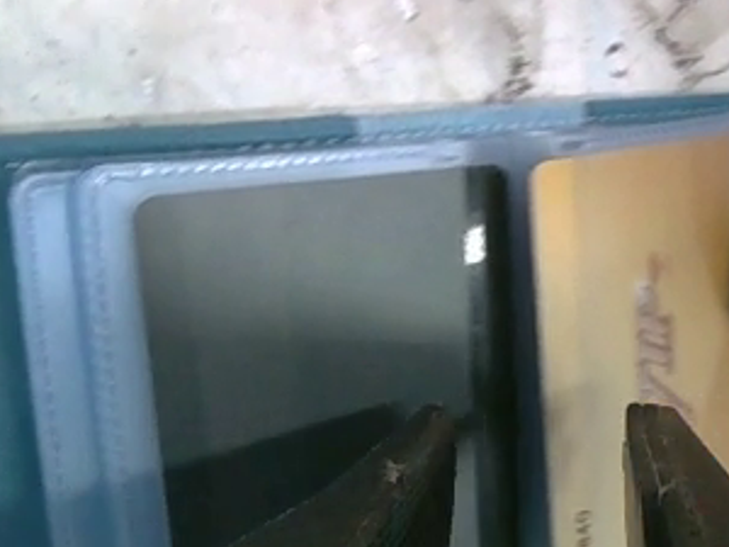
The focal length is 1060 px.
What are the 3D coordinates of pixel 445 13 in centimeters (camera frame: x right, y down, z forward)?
(1.3, -3.9, 16.0)

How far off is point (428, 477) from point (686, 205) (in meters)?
0.078

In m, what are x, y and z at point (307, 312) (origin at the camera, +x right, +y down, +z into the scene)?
(-0.007, 0.005, 0.146)

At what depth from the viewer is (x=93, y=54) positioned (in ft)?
0.459

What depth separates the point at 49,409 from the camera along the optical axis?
135 mm

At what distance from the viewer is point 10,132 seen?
137mm

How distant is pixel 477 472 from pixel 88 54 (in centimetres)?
7.9

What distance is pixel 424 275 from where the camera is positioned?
6.02 inches

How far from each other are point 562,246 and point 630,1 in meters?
0.048

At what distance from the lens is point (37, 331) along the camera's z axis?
5.24 inches

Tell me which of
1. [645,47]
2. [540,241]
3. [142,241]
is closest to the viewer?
[142,241]

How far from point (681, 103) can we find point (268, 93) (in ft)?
0.249

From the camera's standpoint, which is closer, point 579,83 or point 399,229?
point 399,229

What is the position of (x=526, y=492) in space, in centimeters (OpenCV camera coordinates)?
(2.6, 3.5, 16.5)

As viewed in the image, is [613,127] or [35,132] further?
[613,127]

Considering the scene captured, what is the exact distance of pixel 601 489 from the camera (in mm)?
164

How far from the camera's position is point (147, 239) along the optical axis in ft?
0.444

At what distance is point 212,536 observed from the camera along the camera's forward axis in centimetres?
14.4

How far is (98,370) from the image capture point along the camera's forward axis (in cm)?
13.6

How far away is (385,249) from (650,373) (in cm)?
5.3

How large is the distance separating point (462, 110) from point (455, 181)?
1.5 cm

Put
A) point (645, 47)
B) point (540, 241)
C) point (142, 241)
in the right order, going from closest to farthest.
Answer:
1. point (142, 241)
2. point (540, 241)
3. point (645, 47)

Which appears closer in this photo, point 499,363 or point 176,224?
point 176,224
